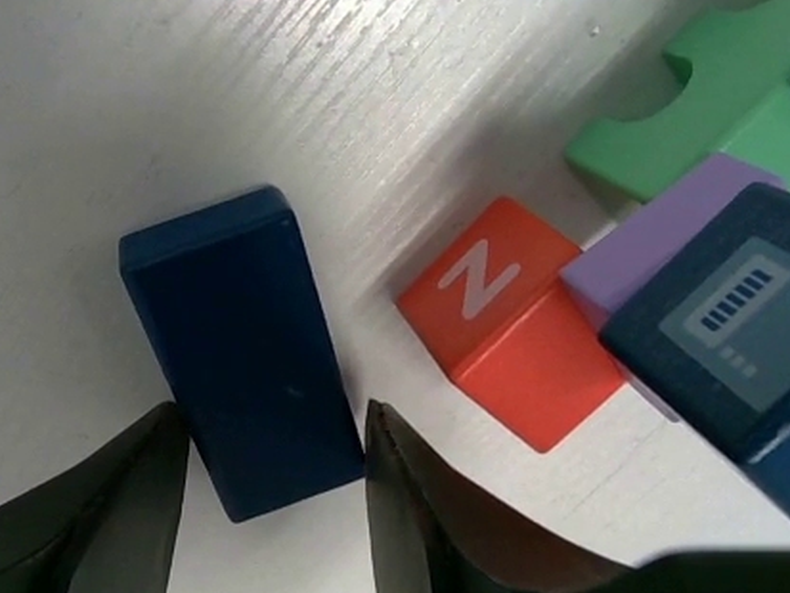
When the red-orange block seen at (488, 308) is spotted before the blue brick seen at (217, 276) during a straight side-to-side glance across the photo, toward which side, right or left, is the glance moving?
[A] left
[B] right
A
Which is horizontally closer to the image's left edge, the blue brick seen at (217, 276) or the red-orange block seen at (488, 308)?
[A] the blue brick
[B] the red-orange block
A
